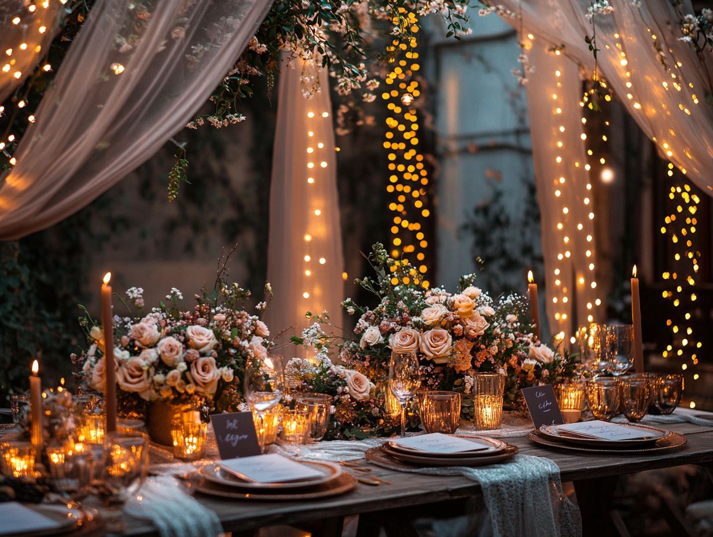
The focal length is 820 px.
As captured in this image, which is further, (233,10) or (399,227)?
(399,227)

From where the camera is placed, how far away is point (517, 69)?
4074mm

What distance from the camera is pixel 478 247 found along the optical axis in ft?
15.3

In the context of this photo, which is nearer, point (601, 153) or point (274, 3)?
point (274, 3)

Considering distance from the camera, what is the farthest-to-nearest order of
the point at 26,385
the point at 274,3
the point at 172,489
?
the point at 26,385
the point at 274,3
the point at 172,489

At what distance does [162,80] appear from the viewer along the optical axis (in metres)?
2.10

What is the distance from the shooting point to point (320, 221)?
379 cm

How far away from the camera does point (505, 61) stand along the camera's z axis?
4.55 meters

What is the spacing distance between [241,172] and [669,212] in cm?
236

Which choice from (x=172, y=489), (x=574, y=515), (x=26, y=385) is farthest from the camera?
(x=26, y=385)

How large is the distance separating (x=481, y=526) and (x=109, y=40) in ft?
4.65

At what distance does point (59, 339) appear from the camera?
4.25 metres

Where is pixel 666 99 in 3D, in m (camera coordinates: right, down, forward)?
(1.03, -0.56, 2.71)

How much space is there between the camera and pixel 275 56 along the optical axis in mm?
2701

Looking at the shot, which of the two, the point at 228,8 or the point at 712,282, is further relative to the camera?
the point at 712,282

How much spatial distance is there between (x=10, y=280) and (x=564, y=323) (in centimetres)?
264

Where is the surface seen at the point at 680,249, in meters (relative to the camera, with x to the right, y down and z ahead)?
(1.35, -0.08, 3.39)

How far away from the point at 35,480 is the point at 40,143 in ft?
2.75

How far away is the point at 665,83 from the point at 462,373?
4.10 feet

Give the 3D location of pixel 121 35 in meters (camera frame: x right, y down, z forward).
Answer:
(-0.58, -0.58, 2.01)

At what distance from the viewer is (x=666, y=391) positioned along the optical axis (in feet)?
7.64

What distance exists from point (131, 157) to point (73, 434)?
755 millimetres

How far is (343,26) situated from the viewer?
9.87ft
